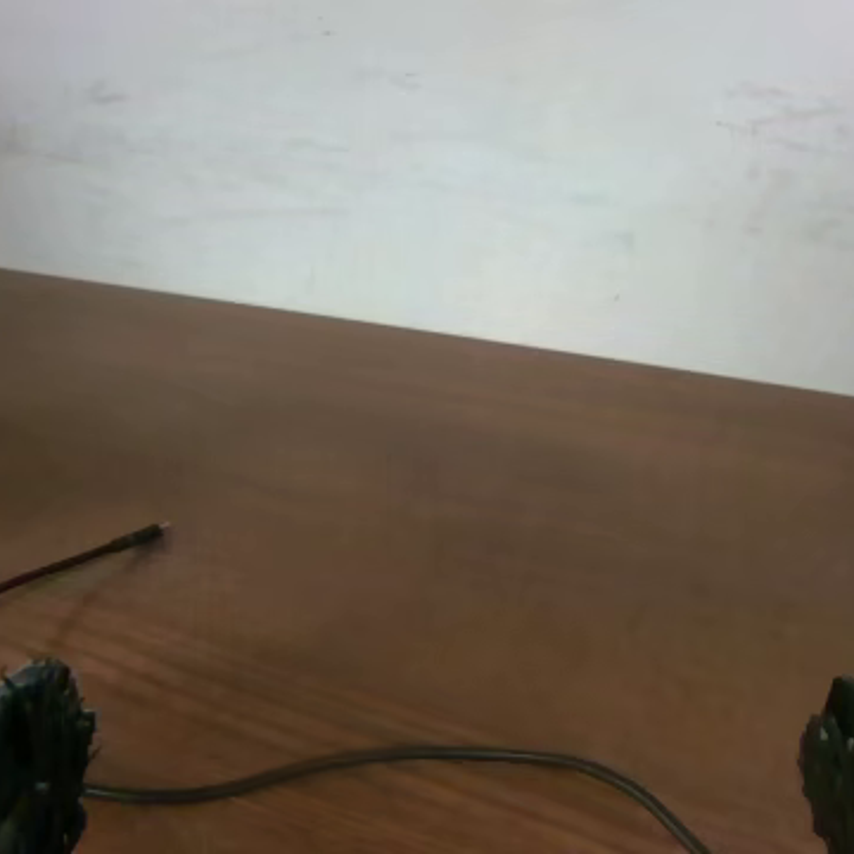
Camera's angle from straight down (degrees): 61
